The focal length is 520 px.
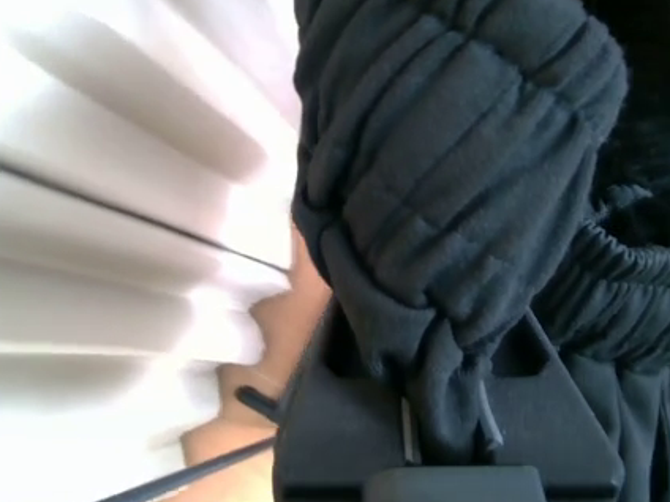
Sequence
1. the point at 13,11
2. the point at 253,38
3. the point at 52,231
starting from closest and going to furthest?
the point at 13,11 → the point at 52,231 → the point at 253,38

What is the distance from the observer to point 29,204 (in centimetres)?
67.8

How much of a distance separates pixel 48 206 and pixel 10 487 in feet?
1.686

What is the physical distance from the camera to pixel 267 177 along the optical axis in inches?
45.73

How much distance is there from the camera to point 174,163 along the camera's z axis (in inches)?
36.67

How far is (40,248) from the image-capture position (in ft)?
2.465

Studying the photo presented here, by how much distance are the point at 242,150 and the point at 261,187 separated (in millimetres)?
176

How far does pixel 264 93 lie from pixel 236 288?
44.7 cm

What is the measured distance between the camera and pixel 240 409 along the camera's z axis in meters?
1.386

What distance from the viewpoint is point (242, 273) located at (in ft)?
3.866

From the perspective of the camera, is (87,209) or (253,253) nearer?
(87,209)

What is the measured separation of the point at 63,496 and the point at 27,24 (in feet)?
2.781

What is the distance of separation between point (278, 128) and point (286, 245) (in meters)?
0.337

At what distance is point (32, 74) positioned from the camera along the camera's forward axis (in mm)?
654

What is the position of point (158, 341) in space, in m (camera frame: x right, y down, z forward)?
(-0.332, 0.173, 1.008)

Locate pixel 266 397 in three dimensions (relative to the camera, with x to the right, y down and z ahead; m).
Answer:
(-0.177, 0.383, 1.371)

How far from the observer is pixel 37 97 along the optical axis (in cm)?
65.8

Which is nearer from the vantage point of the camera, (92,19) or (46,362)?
(92,19)

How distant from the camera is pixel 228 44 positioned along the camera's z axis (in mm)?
924

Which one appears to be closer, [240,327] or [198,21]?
[198,21]

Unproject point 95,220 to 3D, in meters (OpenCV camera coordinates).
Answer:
(-0.341, -0.044, 0.765)

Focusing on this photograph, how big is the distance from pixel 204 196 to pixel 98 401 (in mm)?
426

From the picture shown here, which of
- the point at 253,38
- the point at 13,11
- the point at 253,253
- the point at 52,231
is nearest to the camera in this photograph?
the point at 13,11
